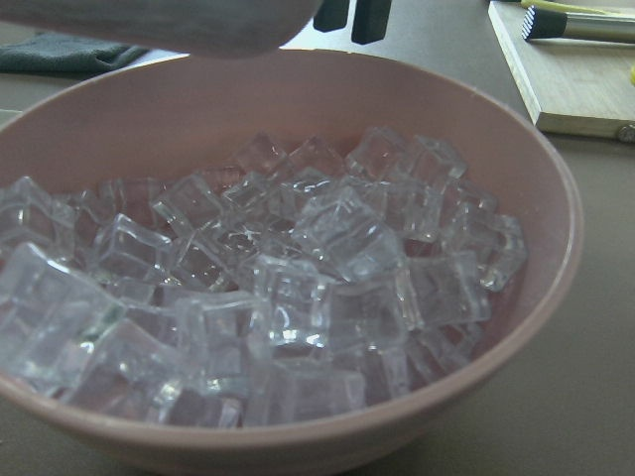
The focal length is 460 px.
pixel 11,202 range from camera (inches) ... 6.6
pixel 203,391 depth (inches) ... 5.3
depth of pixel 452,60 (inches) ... 19.1
